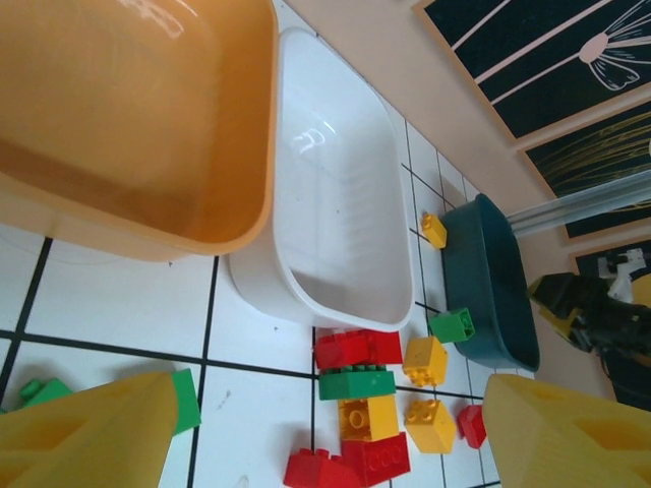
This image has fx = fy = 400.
Q1. When painting this scene from back to front, would the red lego @ (317, 470) be painted before the yellow lego @ (430, 426)?
A1. no

Q2. If a point cloud filter discards everything nearer than a cutoff distance, which of the red lego @ (317, 470) or the yellow lego @ (430, 426) could survive while the other is cut?
A2. the yellow lego

Q3. If I poke the left side of the yellow lego @ (430, 426), as seen in the image, does it move closer to the red lego @ (317, 470)?
A3. no

Q4. Suppose someone rolled the yellow lego @ (430, 426) directly at the red lego @ (317, 470). Would it head toward the right or left of the photo?
A4. left

Q5. Does the orange tray @ (138, 102) come after or before the image centre in a right-to-left scan?
A5. after

